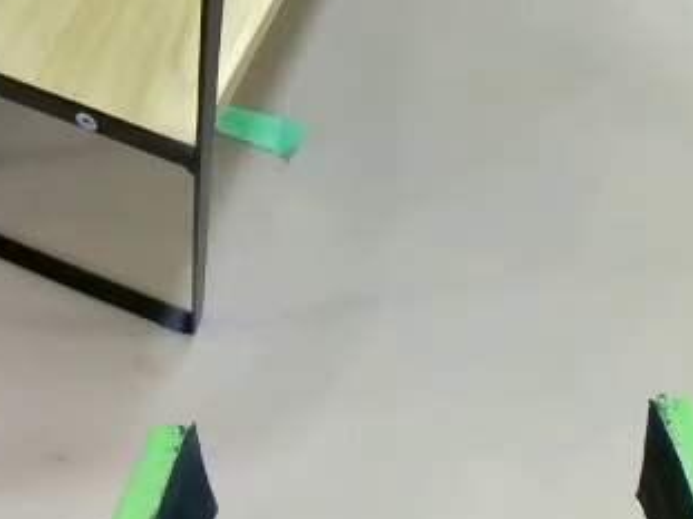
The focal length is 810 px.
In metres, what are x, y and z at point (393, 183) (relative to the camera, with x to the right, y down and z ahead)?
(0.025, -0.040, 0.429)

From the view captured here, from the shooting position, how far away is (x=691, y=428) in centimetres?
12.8

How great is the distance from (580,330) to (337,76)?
0.641 ft

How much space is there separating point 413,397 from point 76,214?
18.8cm

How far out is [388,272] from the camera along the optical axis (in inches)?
16.02

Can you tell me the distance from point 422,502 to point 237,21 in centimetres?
22.9

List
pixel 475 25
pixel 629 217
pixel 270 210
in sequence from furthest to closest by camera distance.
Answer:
pixel 475 25
pixel 629 217
pixel 270 210

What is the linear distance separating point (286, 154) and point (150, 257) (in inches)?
3.60

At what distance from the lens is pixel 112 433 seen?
348 millimetres

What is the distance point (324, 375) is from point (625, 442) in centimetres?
15.7

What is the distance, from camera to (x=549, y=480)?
1.234 ft

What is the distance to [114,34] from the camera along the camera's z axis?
0.800 ft

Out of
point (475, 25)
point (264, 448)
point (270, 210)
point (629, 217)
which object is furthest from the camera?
point (475, 25)

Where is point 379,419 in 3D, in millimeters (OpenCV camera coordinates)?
(15, 75, 375)

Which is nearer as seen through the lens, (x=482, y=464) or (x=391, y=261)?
(x=482, y=464)

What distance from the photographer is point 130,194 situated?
0.399 m

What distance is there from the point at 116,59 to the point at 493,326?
0.240m

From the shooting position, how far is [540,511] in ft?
1.211

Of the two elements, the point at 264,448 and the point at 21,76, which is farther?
the point at 264,448

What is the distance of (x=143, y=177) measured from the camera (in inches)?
15.89

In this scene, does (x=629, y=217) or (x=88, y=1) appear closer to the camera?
(x=88, y=1)

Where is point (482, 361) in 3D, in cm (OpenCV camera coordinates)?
(6.7, 5.1, 39.7)

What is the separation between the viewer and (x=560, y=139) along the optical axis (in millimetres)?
465
